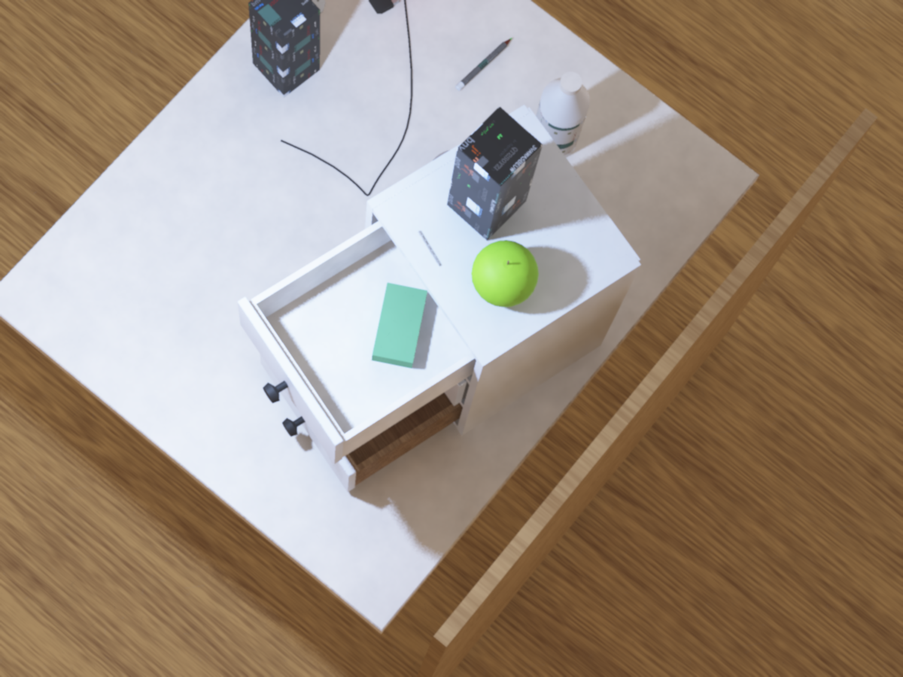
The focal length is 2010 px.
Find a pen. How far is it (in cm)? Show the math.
Location: (482, 65)
Opposite edges: (456, 88), (511, 38)
Span in pixels = √((511 − 456)² + (88 − 38)²) = 74 px
Real span ≈ 11.7 cm
Depth = focal length × real span / span in pixels = 2010 × 11.7 / 74 = 317.8 cm
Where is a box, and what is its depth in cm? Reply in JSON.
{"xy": [493, 173], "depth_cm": 234.8}
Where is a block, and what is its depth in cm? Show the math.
Location: (399, 325)
Opposite edges: (391, 364), (407, 287)
Span in pixels = √((407 − 391)² + (364 − 287)²) = 79 px
Real span ≈ 10.5 cm
Depth = focal length × real span / span in pixels = 2010 × 10.5 / 79 = 267.2 cm
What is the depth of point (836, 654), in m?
3.46
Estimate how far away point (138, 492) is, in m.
3.46
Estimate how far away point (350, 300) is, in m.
2.62
